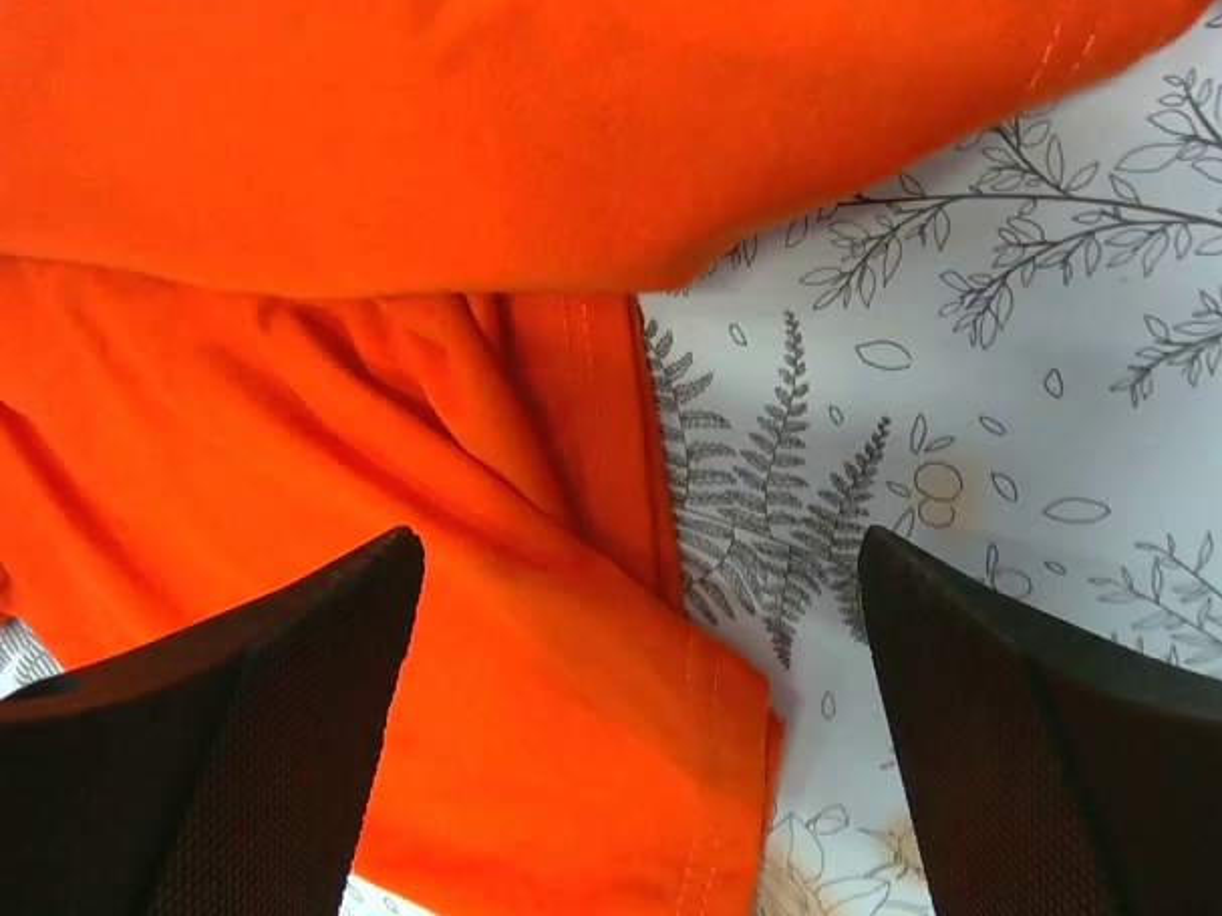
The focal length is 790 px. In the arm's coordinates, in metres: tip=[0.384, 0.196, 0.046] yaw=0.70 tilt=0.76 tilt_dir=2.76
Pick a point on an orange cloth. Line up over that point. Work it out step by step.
Orange cloth: pixel (311, 135)
Spot straight below the gripper: (694, 500)
Offset right in the picture: about -0.081 m
Offset up in the picture: about 0.078 m
Picture right, in the arm's axes = (cos(yaw), sin(yaw)) = (cos(0.70), sin(0.70)) = (0.765, 0.644)
Picture up, in the arm's axes = (-sin(yaw), cos(yaw)) = (-0.644, 0.765)
Move = offset right * picture right + offset up * picture up = -0.081 * (0.765, 0.644) + 0.078 * (-0.644, 0.765) = (-0.112, 0.008) m
New position = tip + move = (0.384, 0.196) + (-0.112, 0.008) = (0.272, 0.204) m
Distance to move = sqrt((-0.112)^2 + 0.008^2) = 0.112 m
Lined up before moving (within 0.02 m)? 0.112 >= 0.02, so no
